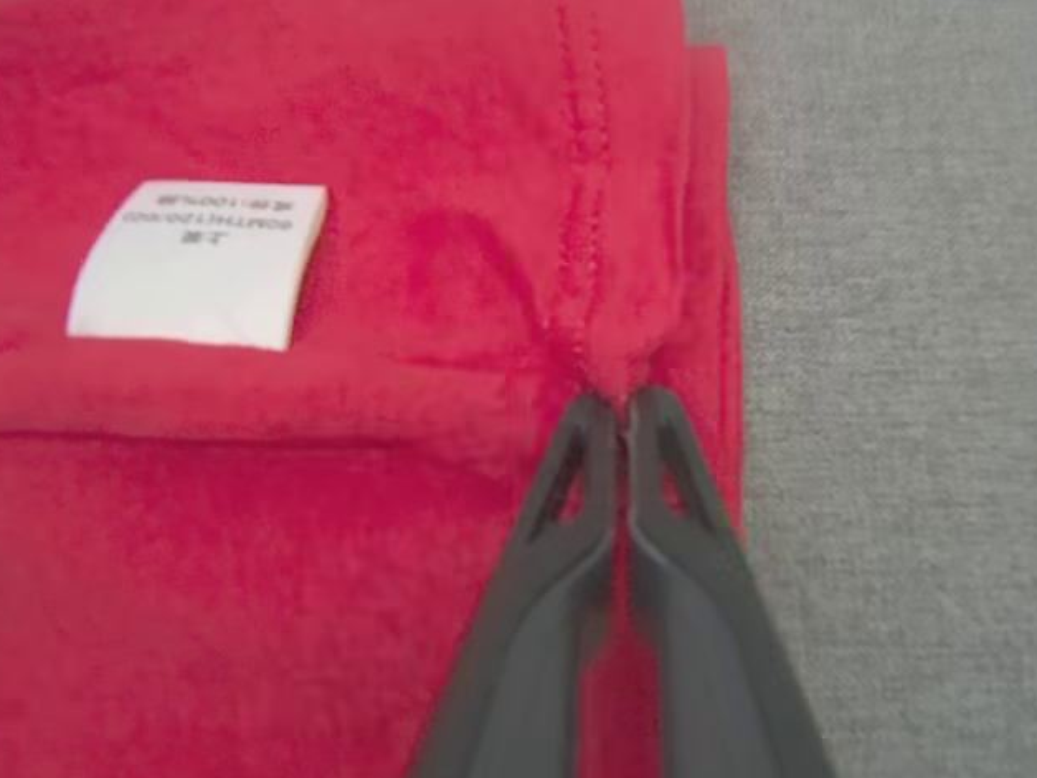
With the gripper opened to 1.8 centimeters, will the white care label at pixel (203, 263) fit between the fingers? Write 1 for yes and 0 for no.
0
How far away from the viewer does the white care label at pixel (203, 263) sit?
4.1 inches.
